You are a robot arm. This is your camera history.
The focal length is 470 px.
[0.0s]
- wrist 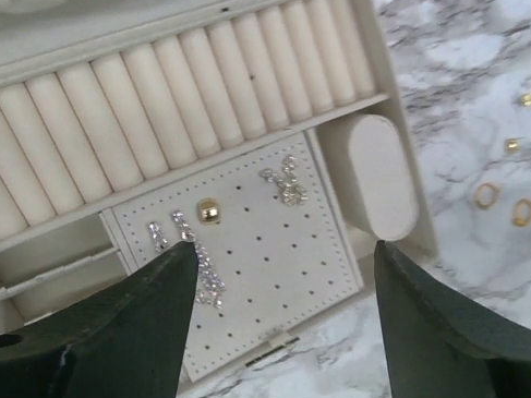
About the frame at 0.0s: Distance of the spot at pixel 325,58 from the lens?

24.8 cm

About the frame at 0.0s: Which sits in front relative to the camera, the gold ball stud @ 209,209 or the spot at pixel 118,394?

the spot at pixel 118,394

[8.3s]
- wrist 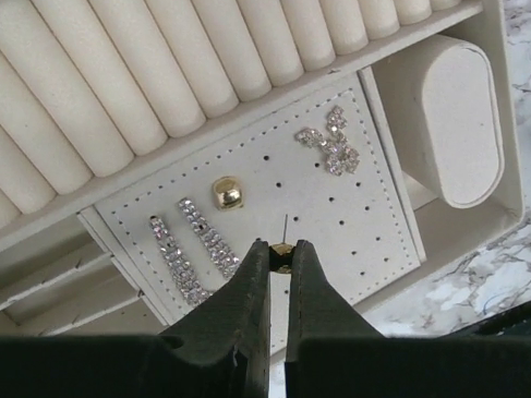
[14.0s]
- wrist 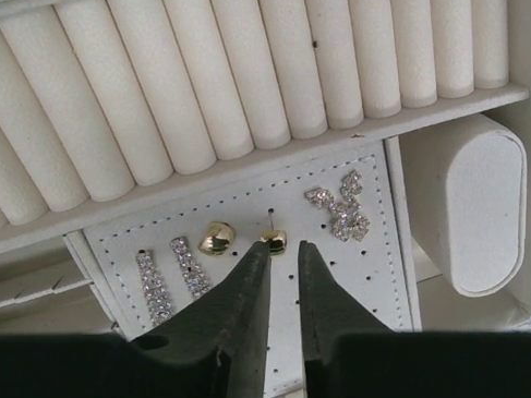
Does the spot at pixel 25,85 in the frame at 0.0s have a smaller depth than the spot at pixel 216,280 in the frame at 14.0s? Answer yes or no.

no

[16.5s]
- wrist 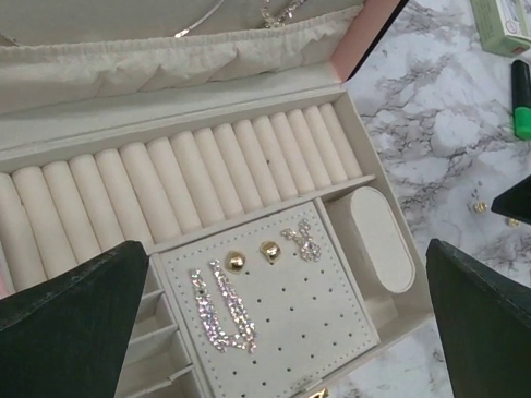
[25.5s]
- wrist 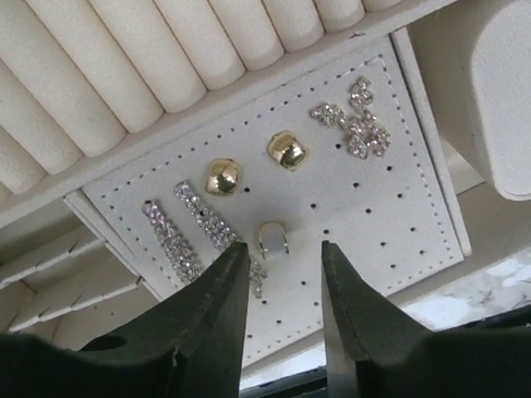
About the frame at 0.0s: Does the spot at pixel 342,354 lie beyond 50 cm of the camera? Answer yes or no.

no

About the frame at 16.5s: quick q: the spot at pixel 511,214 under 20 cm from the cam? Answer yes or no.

no

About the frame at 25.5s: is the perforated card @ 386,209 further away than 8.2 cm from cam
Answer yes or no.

yes

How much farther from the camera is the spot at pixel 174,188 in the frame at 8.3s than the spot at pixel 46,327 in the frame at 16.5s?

6.9 cm

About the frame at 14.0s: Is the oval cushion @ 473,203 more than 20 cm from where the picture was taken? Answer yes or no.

no

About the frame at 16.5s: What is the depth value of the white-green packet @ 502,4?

52.0 cm

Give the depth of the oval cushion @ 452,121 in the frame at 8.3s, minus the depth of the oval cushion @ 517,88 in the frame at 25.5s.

4.0 cm

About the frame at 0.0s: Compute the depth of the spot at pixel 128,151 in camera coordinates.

22.5 cm

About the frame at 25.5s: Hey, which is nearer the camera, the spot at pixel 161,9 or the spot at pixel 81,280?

the spot at pixel 161,9

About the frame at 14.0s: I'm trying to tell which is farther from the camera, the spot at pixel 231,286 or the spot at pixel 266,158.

the spot at pixel 266,158

